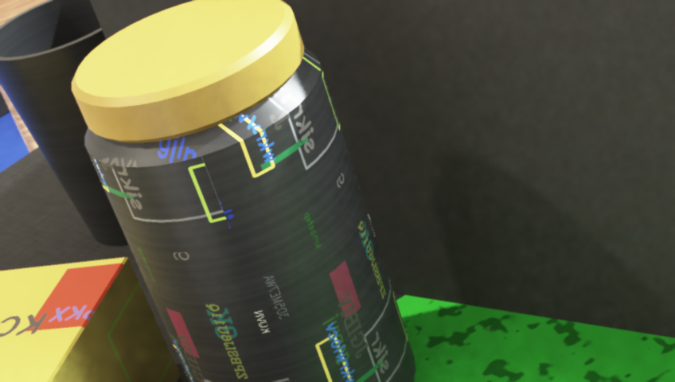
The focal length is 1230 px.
> Could you tell me how far apart the spot at (x=663, y=56) and the jar near (x=241, y=197) really are?
Roughly 0.13 m.
> The jar near (x=241, y=197) is how far from the camera?
Estimated at 0.35 m.
> Compute the depth of the spot at (x=404, y=211) in camera coordinates.
0.45 m from the camera.
> Measure how far the spot at (x=181, y=79) and the spot at (x=512, y=286) are from each other.
Estimated: 0.16 m.
> Estimate the distance from the camera to the spot at (x=181, y=79).
I'd estimate 0.34 m.
> What's the z-distance of the spot at (x=259, y=104) from the camera?
Estimated at 0.35 m.
> Estimate the distance from the camera to the spot at (x=189, y=251).
It's roughly 0.36 m from the lens.
